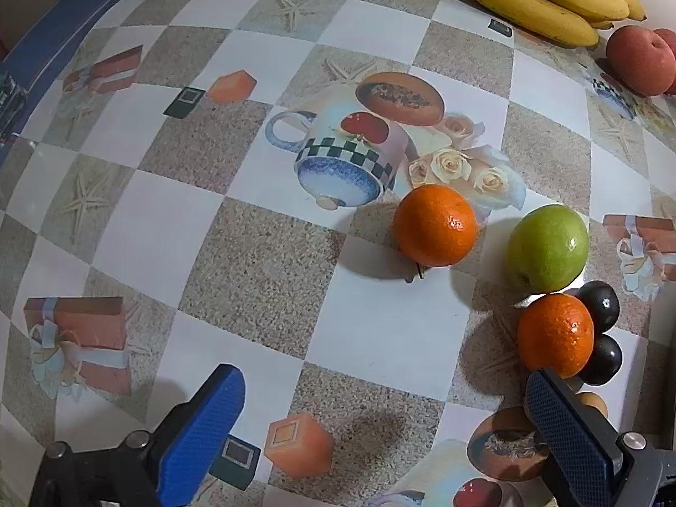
After rotating the image a quarter turn to the right, would the large orange near (433, 225) sit above or below the green apple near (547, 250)?
=> Above.
Say the green apple is blown rightward. Does it drift toward the edge or the middle of the image?
=> The edge.
